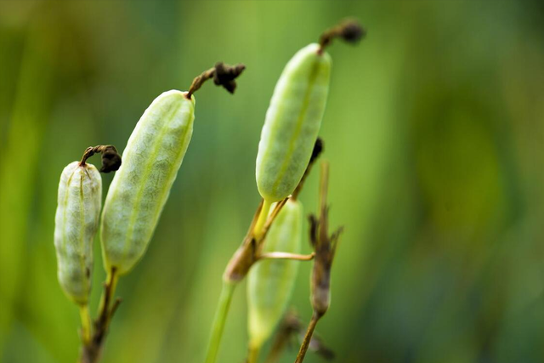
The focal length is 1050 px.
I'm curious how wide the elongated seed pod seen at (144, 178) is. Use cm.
That'd be about 1.4 centimeters.
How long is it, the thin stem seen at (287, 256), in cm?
It's 1.5 centimeters long.
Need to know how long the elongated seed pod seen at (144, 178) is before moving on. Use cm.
Around 4.9 centimeters long.
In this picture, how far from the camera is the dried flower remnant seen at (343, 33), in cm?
24.5 centimeters, roughly.
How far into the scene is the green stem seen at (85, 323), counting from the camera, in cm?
It's about 28.7 centimeters away.
